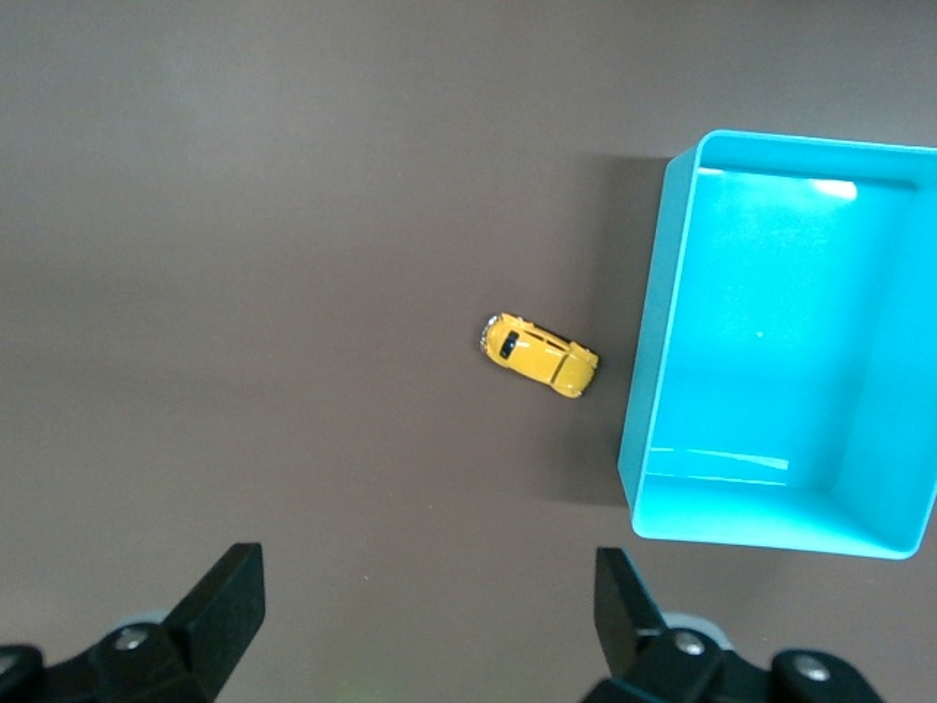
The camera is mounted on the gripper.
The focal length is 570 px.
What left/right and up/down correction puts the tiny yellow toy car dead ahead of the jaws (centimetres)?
right: 5.6 cm; up: 2.8 cm
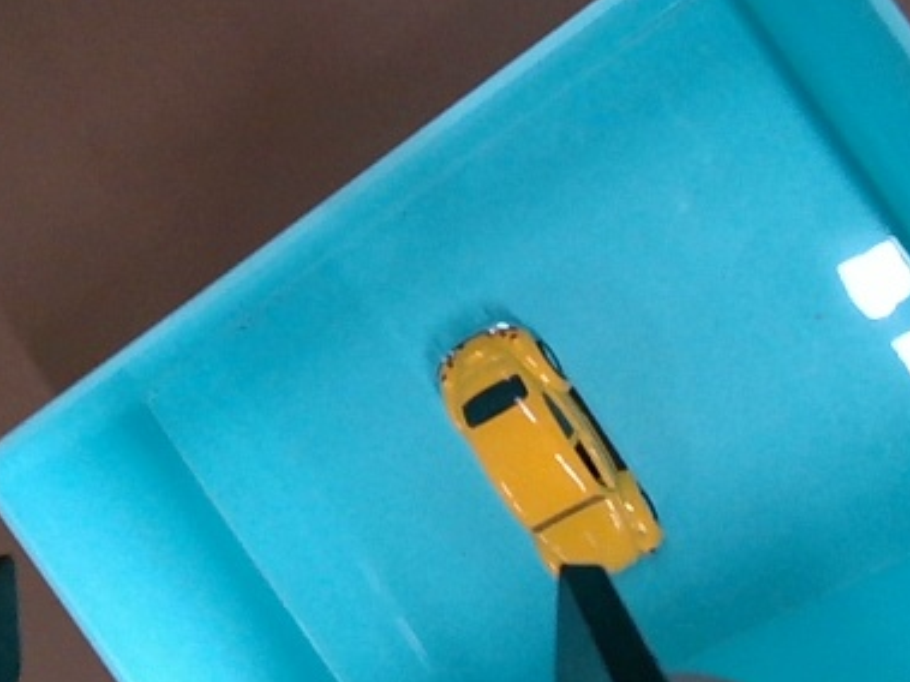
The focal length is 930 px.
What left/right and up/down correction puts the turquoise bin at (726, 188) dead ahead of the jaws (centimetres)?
right: 14.9 cm; up: 6.0 cm
